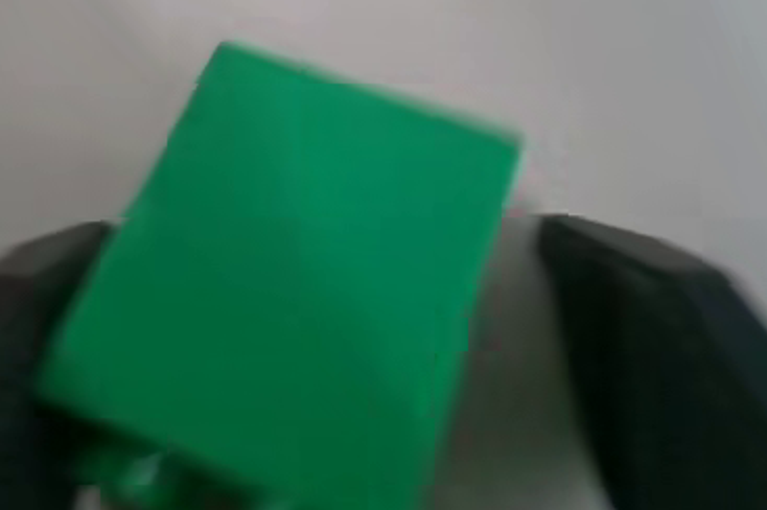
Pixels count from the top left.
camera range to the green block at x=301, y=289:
3 inches
